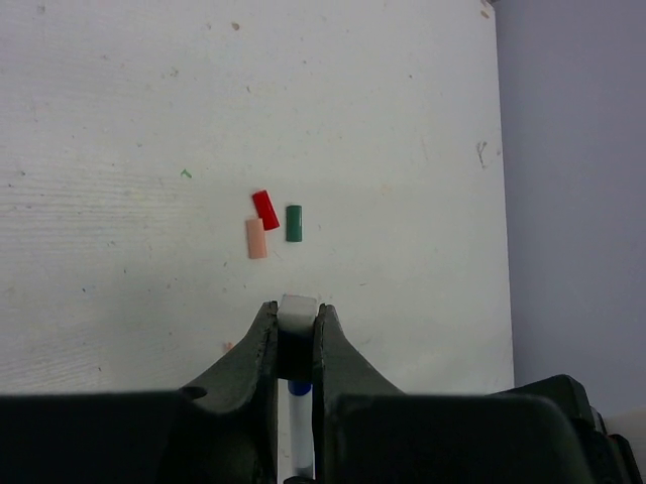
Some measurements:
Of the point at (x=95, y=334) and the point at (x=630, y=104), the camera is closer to the point at (x=95, y=334).
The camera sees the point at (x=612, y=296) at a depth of 62.5cm.
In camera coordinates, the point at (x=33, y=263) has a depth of 20.6cm.
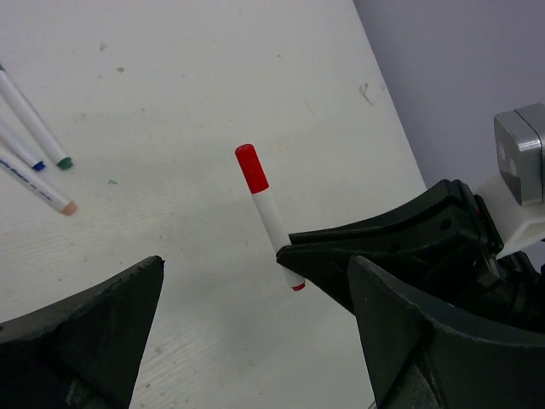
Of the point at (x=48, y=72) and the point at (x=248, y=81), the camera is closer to the point at (x=48, y=72).
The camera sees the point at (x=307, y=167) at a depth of 48.5cm.
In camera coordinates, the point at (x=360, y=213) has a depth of 53.5cm.
